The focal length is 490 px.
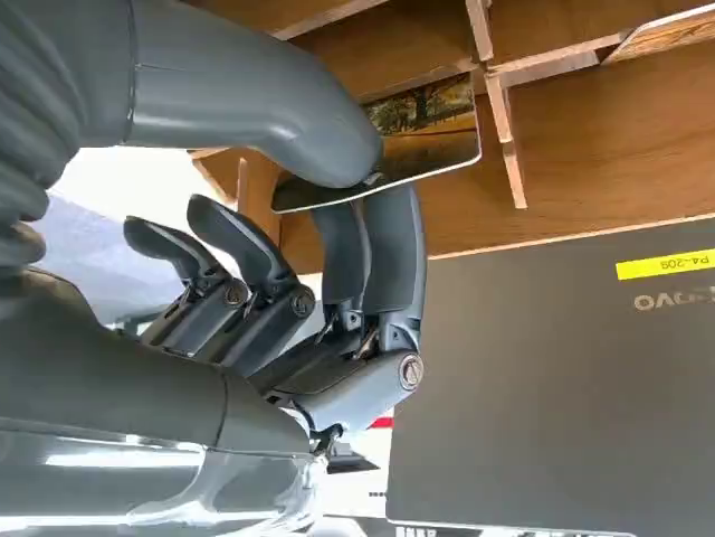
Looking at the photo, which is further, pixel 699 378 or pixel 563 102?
pixel 699 378

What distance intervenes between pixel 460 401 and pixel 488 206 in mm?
160

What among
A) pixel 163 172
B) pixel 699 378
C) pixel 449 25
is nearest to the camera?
pixel 449 25

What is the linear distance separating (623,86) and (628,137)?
2.1cm

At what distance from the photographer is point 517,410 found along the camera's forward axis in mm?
272

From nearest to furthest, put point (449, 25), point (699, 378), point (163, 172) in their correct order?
point (449, 25) → point (699, 378) → point (163, 172)

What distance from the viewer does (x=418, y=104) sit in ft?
0.438

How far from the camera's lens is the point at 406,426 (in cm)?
29.9

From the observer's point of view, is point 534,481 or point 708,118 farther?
point 534,481

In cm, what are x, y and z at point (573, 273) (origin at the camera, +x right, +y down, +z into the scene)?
(13.7, 0.3, 30.1)

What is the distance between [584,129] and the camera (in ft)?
0.541

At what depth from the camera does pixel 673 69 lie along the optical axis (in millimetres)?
160

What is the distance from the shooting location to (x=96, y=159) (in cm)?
35.5

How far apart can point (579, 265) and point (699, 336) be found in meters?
0.078

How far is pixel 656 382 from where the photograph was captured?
0.804 feet

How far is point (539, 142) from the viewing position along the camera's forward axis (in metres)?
0.170

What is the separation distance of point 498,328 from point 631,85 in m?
0.174

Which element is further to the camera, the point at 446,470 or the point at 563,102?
the point at 446,470

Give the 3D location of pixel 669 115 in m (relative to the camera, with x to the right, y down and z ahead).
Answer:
(0.103, -0.051, 0.155)

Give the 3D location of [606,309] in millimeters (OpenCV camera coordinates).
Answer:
(147, 24, 279)

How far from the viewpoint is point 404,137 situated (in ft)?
0.422

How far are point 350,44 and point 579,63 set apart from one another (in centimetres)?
8.1

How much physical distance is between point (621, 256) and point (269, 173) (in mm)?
221
